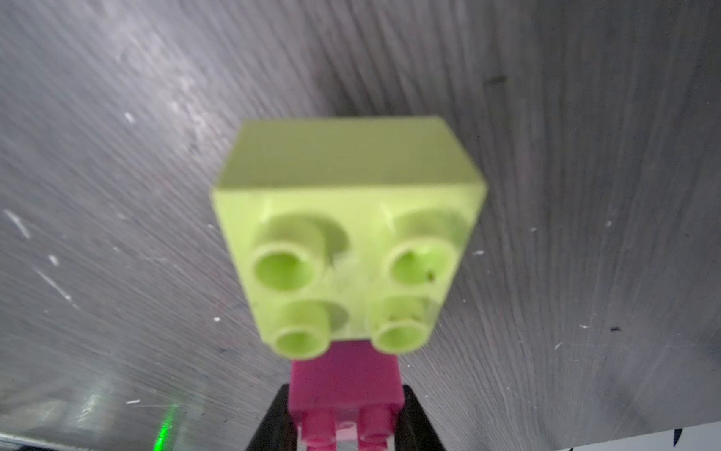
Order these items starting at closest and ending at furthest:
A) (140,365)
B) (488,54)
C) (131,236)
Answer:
(488,54) < (131,236) < (140,365)

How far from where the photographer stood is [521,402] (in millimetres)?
200

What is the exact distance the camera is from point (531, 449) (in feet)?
1.021

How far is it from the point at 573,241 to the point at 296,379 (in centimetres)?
10.0

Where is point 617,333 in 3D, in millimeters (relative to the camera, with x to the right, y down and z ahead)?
(130, 51, 146)

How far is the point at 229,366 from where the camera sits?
13.4cm

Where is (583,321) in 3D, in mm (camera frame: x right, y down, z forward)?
(105, 42, 135)

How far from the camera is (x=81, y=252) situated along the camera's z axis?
0.084m

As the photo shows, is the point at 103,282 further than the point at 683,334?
No

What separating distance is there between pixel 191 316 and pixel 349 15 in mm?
108

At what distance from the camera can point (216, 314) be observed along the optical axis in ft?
0.354

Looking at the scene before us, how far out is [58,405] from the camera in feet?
0.484

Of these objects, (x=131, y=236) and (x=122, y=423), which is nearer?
(x=131, y=236)

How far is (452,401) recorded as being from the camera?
188mm

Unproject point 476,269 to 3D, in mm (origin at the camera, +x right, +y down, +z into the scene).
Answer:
(42, 15, 105)

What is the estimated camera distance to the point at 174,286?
96 millimetres

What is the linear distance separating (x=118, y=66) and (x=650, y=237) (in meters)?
0.159

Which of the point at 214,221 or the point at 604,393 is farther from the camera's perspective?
the point at 604,393

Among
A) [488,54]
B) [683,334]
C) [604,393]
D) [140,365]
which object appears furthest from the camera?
[604,393]

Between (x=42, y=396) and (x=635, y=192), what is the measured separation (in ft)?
0.882

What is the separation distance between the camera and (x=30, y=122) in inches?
2.38

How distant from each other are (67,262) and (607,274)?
0.190 metres
